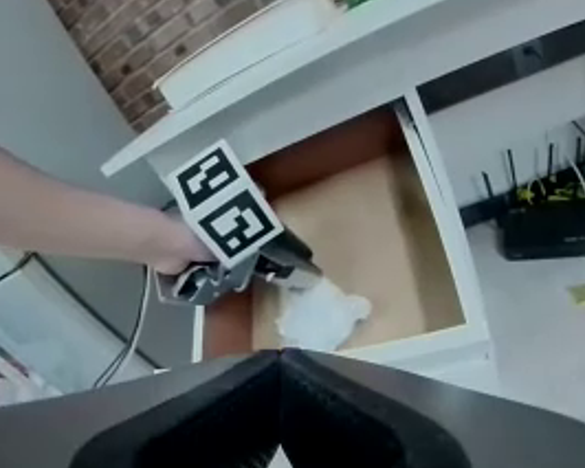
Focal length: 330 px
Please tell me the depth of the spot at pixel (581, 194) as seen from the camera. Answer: 764 millimeters
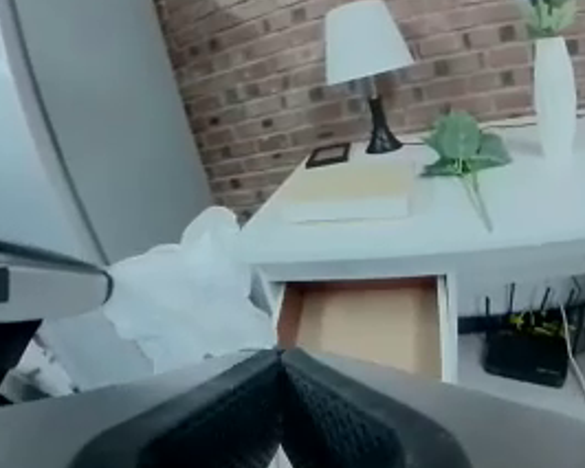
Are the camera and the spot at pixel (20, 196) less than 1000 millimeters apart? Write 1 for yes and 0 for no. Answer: 1
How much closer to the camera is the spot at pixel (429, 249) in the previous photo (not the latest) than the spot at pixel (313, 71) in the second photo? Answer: 522 millimeters
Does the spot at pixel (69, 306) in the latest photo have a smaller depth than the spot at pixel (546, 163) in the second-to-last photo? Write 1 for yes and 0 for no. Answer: 1
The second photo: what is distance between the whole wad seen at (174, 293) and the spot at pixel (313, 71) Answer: 878 millimeters
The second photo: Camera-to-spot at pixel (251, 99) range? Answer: 1001 millimeters
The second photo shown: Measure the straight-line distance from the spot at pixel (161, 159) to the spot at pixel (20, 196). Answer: 392 millimeters
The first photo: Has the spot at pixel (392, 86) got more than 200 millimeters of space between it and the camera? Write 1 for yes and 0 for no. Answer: 1
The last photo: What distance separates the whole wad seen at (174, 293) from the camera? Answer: 207 millimeters
